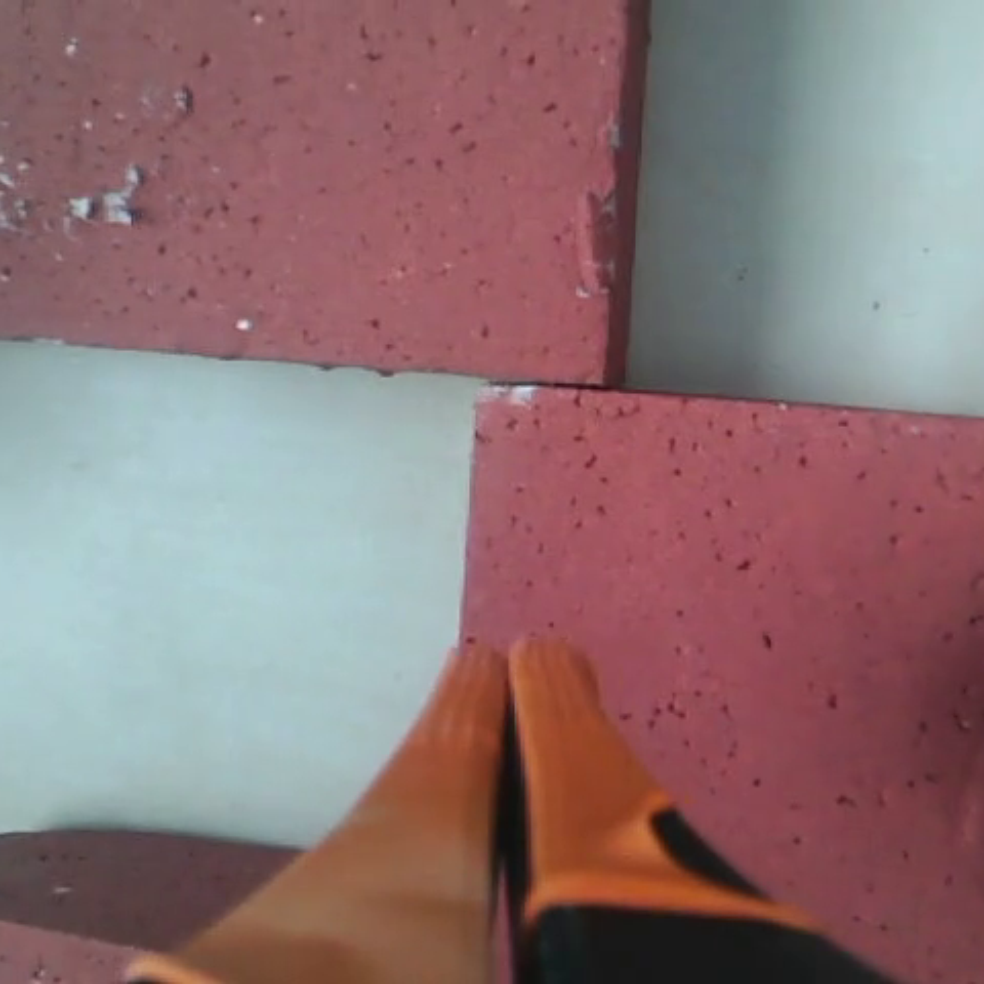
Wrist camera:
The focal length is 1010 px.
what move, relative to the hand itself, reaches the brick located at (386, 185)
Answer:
left: 23 millimeters, up: 52 millimeters, forward: 94 millimeters
